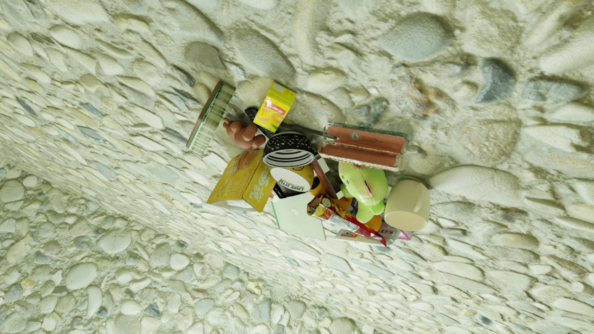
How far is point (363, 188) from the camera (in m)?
0.942
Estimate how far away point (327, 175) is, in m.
1.045
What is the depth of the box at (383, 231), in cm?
127.0
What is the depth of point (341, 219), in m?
1.071
